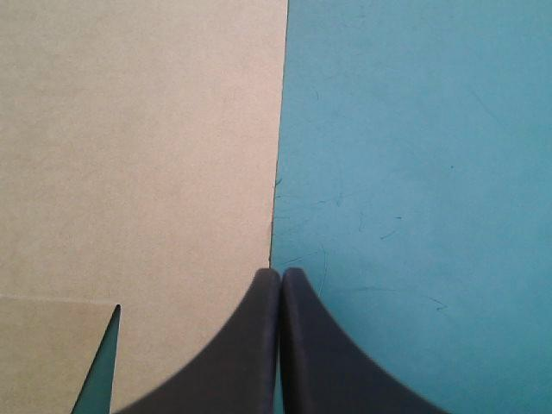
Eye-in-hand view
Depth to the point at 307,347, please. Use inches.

3in

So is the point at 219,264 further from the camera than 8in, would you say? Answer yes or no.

yes

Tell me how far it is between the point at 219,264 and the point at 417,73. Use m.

0.20m

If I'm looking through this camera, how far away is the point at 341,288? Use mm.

289mm

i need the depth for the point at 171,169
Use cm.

31cm

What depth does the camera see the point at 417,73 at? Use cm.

32cm

